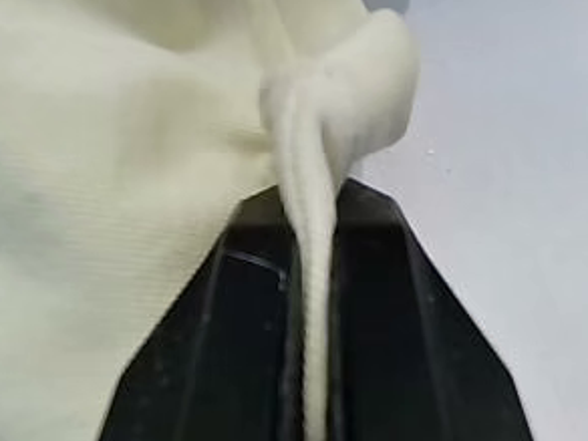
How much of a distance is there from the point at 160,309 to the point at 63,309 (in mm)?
13

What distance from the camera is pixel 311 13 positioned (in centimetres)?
12.4

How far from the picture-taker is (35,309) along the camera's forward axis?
0.085 metres

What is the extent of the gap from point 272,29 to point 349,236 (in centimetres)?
6.6

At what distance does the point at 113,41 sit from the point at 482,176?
8.4 cm

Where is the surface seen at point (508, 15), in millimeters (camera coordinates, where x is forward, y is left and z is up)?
(147, -54, 52)

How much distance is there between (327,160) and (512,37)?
0.091 meters

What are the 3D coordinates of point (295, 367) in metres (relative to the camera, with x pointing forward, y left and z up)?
(0.063, 0.000, -0.014)

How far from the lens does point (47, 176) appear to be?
0.272 feet

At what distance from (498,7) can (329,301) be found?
0.113 metres

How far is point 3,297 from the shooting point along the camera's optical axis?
85 mm

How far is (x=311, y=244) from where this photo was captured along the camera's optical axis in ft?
0.227

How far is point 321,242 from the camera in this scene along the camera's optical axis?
69 millimetres

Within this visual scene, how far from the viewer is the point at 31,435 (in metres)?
0.086

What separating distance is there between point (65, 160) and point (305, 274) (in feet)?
0.126

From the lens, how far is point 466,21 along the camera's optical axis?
0.476 feet

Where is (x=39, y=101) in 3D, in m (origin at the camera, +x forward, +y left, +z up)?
(0.085, 0.035, 0.017)

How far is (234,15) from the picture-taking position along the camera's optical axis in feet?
0.394
